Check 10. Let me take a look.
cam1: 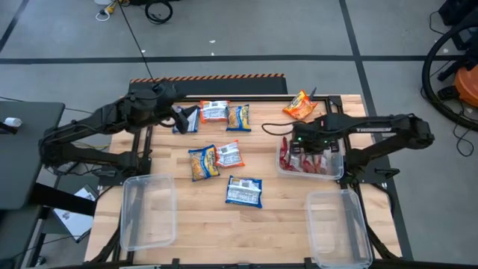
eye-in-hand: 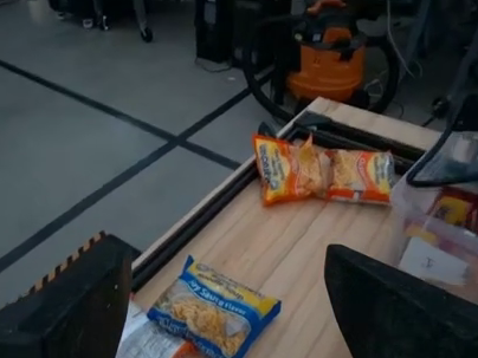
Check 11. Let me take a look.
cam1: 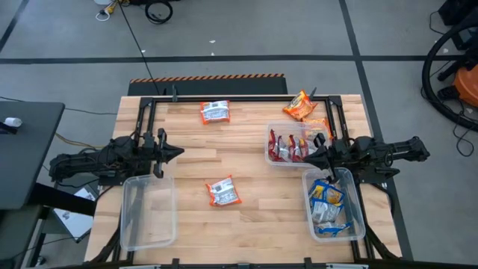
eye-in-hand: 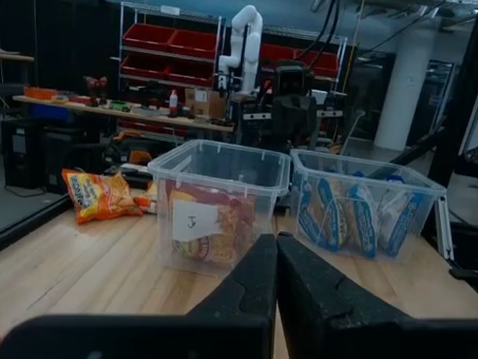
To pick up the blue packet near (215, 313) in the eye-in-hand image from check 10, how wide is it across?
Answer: around 119 mm
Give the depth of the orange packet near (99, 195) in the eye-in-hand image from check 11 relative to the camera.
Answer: around 629 mm
